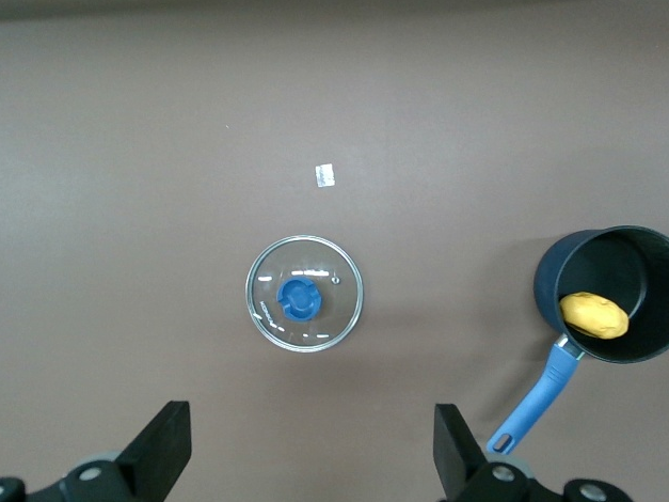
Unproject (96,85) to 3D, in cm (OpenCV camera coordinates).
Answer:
(-35.2, -24.4, 61.3)

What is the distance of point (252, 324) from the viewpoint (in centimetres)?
61.9

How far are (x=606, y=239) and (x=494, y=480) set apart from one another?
0.583 meters

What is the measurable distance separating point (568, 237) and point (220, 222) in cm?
49.4

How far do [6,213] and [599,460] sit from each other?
0.964 m

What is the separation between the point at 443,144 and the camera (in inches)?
22.90

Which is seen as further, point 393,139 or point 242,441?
point 242,441

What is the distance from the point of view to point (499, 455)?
50.0cm

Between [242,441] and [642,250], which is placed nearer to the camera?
[642,250]

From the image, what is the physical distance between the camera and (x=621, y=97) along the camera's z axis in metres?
0.560

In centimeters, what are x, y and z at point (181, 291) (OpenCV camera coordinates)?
(-23.0, 6.0, 62.4)

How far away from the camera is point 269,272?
61.2 centimetres

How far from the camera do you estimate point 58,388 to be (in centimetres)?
65.0

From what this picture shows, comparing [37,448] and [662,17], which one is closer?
[662,17]

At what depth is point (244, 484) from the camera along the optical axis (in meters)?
0.637

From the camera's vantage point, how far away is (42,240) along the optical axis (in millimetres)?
635

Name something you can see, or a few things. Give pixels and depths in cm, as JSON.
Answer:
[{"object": "small white scrap", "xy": [325, 175], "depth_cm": 59.7}]

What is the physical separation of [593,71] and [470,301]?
36.0 centimetres
